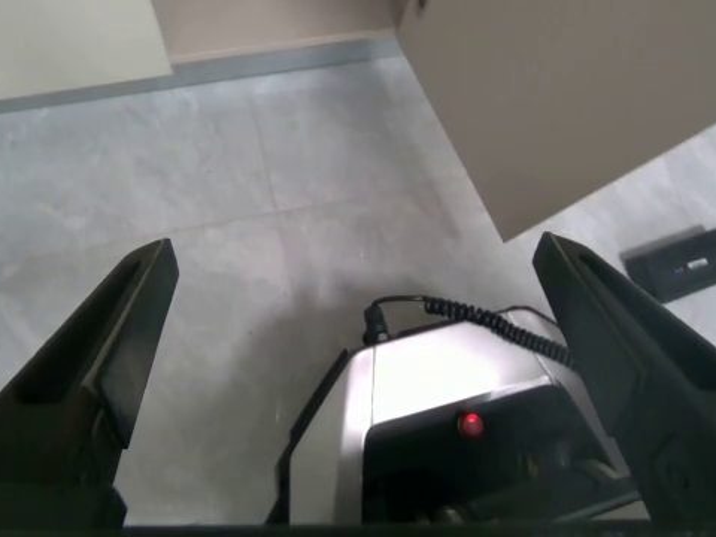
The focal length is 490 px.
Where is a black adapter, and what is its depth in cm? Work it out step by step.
Location: (700, 260)
Opposite edges: (678, 240), (696, 291)
Apparent span = √((696 - 678)² + (291 - 240)²) = 54 px
Real span ≈ 9.6 cm
Depth = focal length · real span / apparent span = 490 · 9.6 / 54 = 87.1 cm
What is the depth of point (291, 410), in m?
0.776
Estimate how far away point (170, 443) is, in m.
0.744
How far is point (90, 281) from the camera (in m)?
0.785
